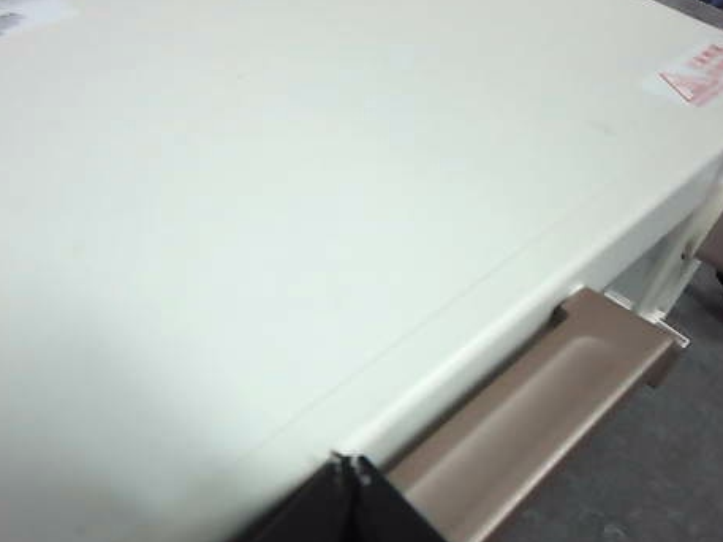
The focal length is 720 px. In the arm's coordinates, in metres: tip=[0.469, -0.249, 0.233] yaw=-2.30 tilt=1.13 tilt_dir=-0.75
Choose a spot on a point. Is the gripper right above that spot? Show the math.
Point: at (352, 470)
Going straight down, the gripper lands at: (354, 521)
Offset right in the picture ≈ -0.001 m
Offset up in the picture ≈ 0.004 m
Picture right, in the arm's axes = (cos(yaw), sin(yaw)) = (cos(-2.30), sin(-2.30)) = (-0.666, -0.746)
Picture up, in the arm's axes = (-sin(yaw), cos(yaw)) = (0.746, -0.666)
Move = offset right × picture right + offset up × picture up = -0.001 × (-0.666, -0.746) + 0.004 × (0.746, -0.666) = (0.004, -0.002) m
Target = tip + move = (0.469, -0.249) + (0.004, -0.002) = (0.473, -0.251) m
Length of the move = √(0.004² + (-0.002)²) = 0.004 m
Lined up (within 0.02 m)? 0.004 < 0.02, so yes
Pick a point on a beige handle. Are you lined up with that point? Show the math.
Beige handle: at (529, 414)
Going straight down, the gripper lands at: (354, 521)
Offset right in the picture ≈ 0.040 m
Offset up in the picture ≈ 0.036 m
Picture right, in the arm's axes = (cos(yaw), sin(yaw)) = (cos(-2.30), sin(-2.30)) = (-0.666, -0.746)
Picture up, in the arm's axes = (-sin(yaw), cos(yaw)) = (0.746, -0.666)
Move = offset right × picture right + offset up × picture up = 0.040 × (-0.666, -0.746) + 0.036 × (0.746, -0.666) = (0.000, -0.054) m
Target = tip + move = (0.469, -0.249) + (0.000, -0.054) = (0.469, -0.303) m
Length of the move = √(0.000² + (-0.054)²) = 0.054 m
Lined up (within 0.02 m)? 0.054 ≥ 0.02, so no
